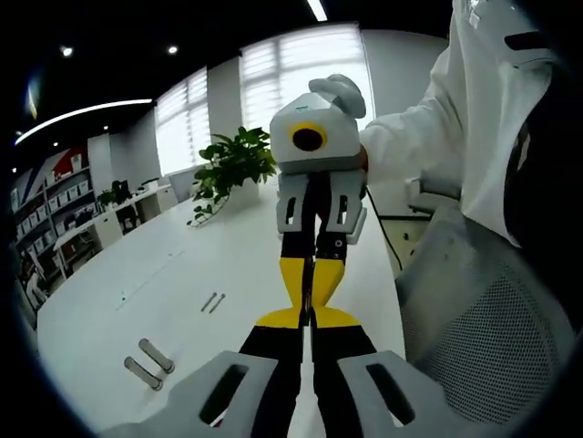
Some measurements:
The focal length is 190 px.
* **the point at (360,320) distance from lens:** 26 cm.
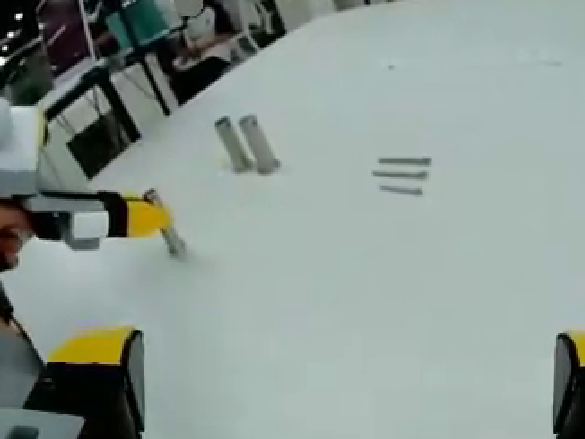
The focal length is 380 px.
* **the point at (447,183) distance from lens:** 29 cm.
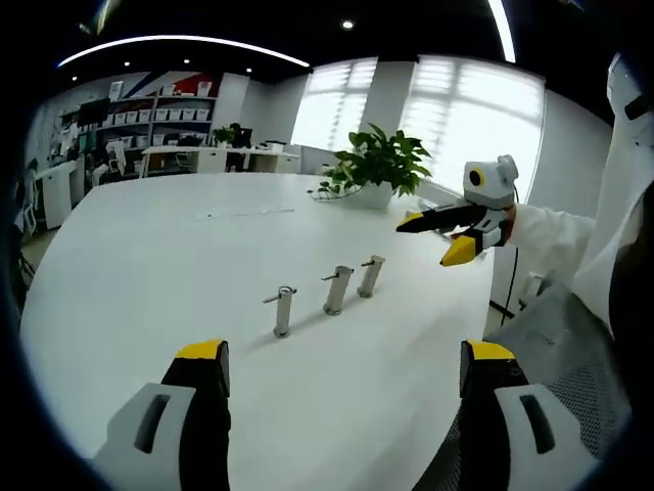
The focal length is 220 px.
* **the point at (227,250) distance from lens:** 34 cm.
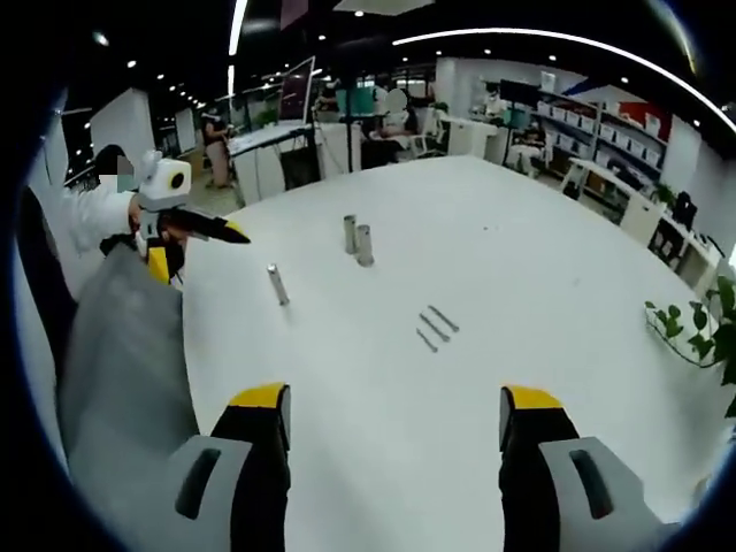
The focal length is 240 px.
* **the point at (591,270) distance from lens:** 38 cm.
